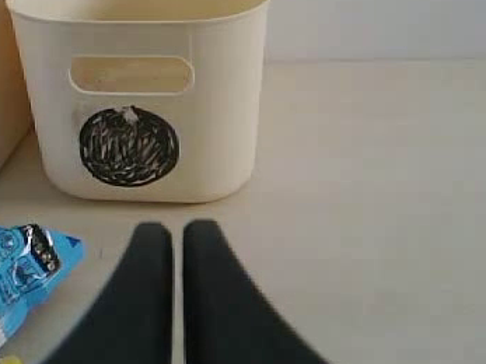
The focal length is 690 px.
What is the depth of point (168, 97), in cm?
43.9
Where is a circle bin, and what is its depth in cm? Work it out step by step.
Pixel: (135, 46)
Edges: (23, 64), (262, 64)
Span in the image = 262 - 23 = 239 px
Real span ≈ 15.7 cm
Distance = focal length · real span / span in the image = 690 · 15.7 / 239 = 45.3 cm
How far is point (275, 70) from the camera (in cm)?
68.4
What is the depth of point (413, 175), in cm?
51.2
